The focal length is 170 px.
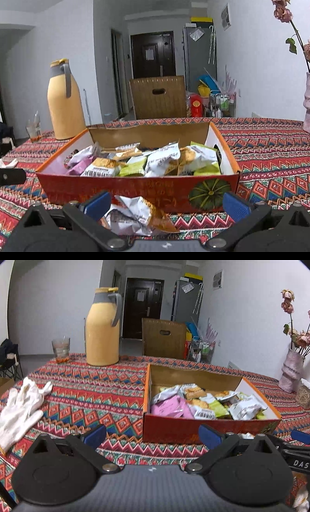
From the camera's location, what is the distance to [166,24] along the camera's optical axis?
4.148m

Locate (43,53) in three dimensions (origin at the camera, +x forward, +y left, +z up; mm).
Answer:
(2543, 2081, 1442)

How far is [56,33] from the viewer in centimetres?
241.9

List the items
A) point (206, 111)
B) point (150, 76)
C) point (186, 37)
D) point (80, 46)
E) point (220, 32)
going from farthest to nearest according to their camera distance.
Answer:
point (150, 76), point (186, 37), point (80, 46), point (220, 32), point (206, 111)

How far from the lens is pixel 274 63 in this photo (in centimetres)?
94.5

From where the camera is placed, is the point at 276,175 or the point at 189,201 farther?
the point at 276,175

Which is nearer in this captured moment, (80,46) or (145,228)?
(145,228)

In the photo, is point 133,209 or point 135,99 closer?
point 133,209

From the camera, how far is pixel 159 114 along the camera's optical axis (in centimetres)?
120.7

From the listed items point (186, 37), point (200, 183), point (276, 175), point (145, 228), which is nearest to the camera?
point (145, 228)

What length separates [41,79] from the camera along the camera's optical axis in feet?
8.876

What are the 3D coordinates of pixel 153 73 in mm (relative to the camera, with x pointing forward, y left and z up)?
(4703, 60, 1473)

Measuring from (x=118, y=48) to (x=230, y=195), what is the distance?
418.7 centimetres

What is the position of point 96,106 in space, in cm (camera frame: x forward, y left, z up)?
(280.8, 99.2, 33.9)

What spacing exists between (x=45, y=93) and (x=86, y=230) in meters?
3.510

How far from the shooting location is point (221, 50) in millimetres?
2346

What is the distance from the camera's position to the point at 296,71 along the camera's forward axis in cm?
71.1

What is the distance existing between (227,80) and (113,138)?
84.56 inches

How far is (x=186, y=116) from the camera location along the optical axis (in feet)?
4.062

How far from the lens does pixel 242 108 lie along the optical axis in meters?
1.699

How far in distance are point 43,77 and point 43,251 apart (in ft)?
11.556

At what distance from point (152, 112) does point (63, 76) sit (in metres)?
0.724

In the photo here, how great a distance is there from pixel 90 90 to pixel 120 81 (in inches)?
48.24
